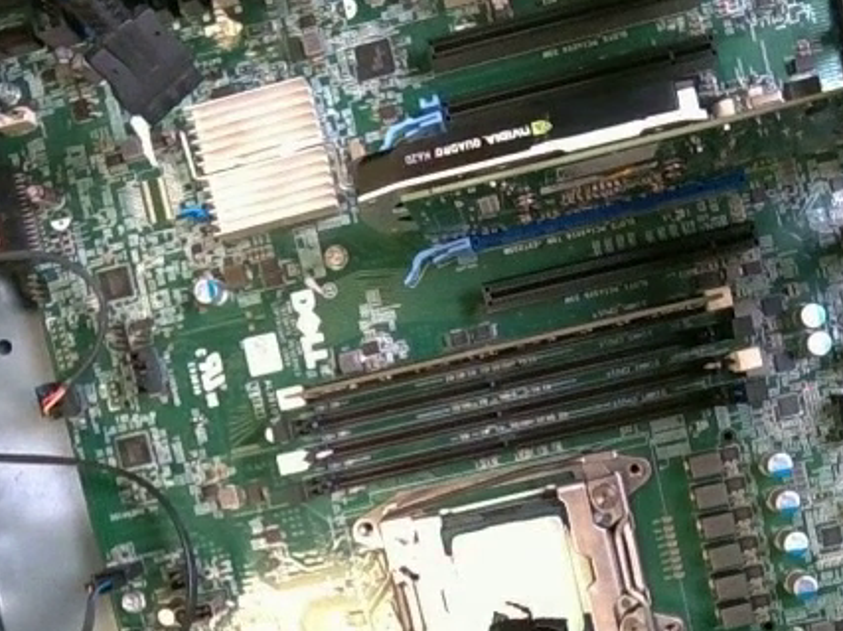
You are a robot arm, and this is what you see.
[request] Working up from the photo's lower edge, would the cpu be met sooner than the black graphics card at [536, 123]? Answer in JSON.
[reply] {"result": "yes"}
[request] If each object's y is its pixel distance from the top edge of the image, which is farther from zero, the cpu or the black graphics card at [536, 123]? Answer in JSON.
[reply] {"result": "the cpu"}
